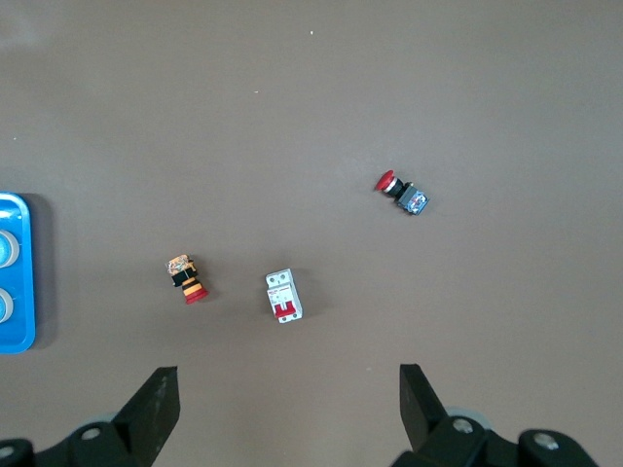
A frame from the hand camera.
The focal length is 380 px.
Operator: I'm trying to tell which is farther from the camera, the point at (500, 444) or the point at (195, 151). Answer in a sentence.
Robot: I'd go with the point at (195, 151).
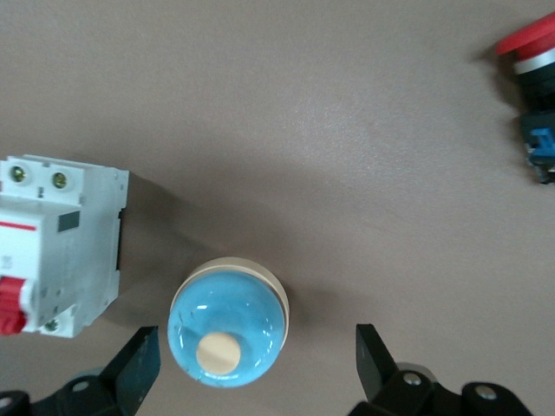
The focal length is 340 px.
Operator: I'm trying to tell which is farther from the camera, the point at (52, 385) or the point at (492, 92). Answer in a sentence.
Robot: I'd go with the point at (52, 385).
